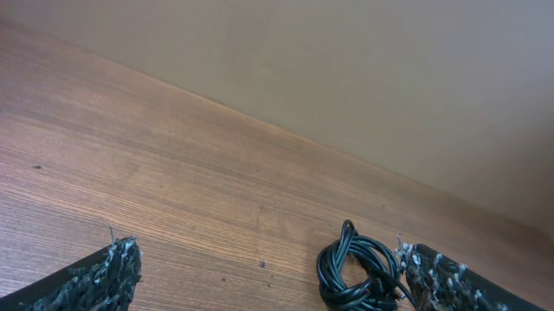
the spot at column 131, row 75 depth (from camera): 53 centimeters.
the spot at column 48, row 230 to the spot at column 131, row 75 straight line: 38 centimeters.
camera distance the spot at column 285, row 116 minus the spot at column 48, row 230: 39 centimeters.
